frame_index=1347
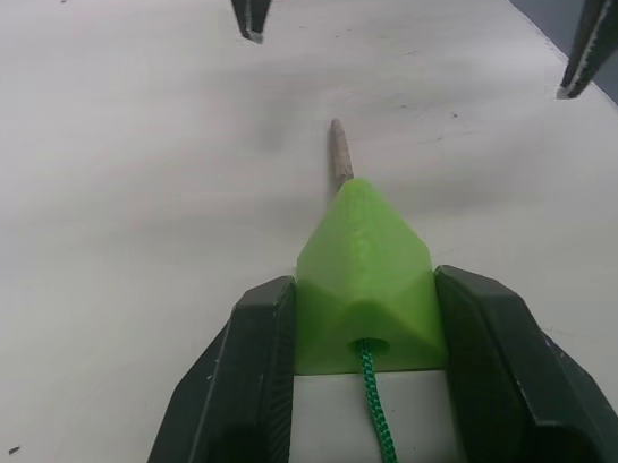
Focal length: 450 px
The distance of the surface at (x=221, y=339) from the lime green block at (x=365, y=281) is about 27mm.
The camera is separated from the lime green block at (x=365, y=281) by 79mm.
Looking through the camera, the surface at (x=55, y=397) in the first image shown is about 95mm away.
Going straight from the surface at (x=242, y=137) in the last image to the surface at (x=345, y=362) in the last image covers 87mm.
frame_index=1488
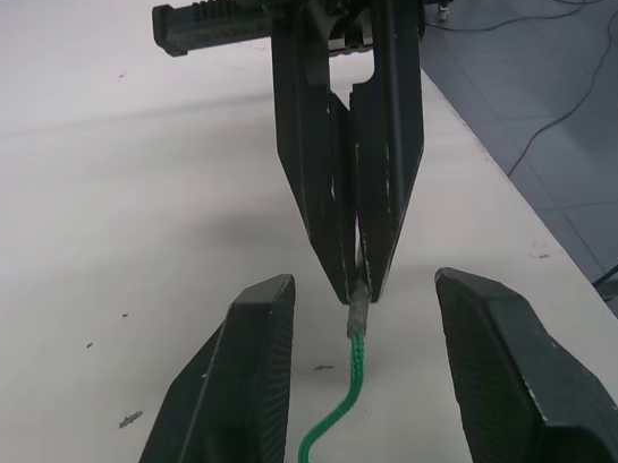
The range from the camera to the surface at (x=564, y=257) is 169mm.
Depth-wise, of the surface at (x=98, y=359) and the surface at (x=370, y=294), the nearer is the surface at (x=370, y=294).
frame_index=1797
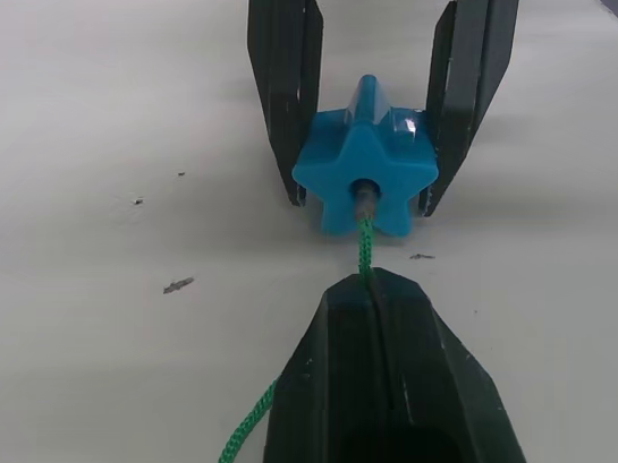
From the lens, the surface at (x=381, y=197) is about 109mm away.
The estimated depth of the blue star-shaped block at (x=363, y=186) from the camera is 108mm.
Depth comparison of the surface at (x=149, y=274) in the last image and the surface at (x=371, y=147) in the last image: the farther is the surface at (x=149, y=274) in the last image.
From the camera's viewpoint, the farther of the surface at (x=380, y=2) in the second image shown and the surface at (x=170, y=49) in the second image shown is the surface at (x=170, y=49) in the second image shown.
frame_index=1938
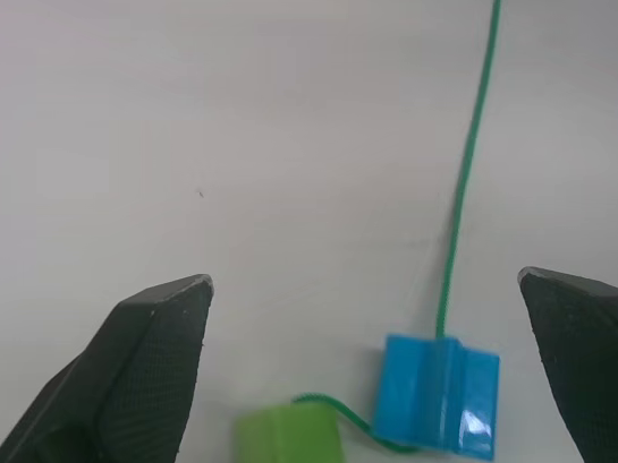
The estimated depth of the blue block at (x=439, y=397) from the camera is 108mm.
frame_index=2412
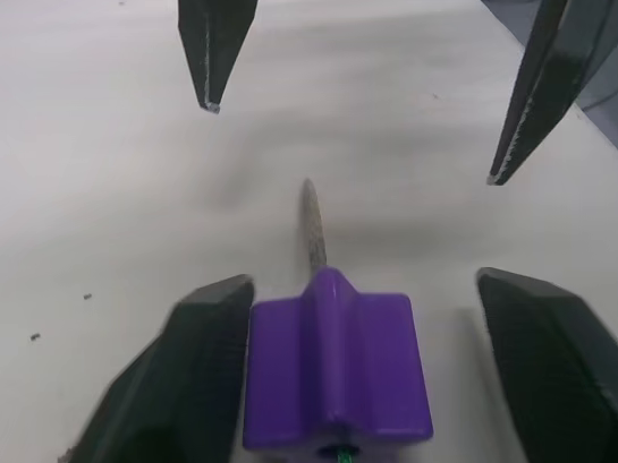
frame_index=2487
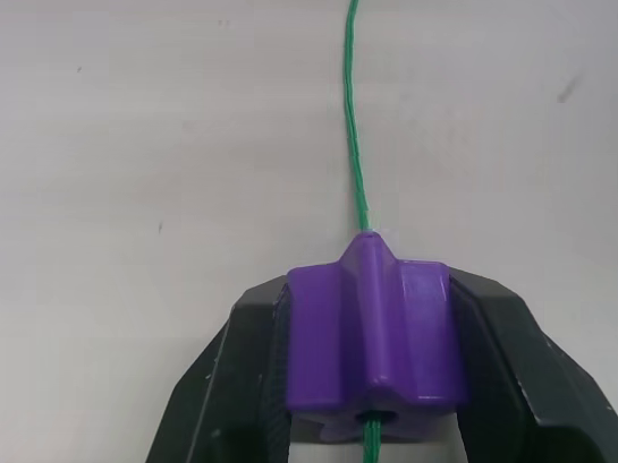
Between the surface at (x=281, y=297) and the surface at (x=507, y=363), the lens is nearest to the surface at (x=507, y=363).
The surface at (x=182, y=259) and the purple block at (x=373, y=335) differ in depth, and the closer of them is the purple block at (x=373, y=335).
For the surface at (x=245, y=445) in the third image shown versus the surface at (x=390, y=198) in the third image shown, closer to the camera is the surface at (x=245, y=445) in the third image shown.
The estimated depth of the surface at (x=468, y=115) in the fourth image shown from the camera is 195mm.
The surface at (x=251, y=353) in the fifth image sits 84mm from the camera.
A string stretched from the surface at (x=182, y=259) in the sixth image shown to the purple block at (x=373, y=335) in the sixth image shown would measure 62mm.
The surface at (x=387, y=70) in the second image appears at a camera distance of 98mm.
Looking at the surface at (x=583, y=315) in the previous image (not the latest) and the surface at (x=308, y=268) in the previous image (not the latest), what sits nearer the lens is the surface at (x=583, y=315) in the previous image (not the latest).
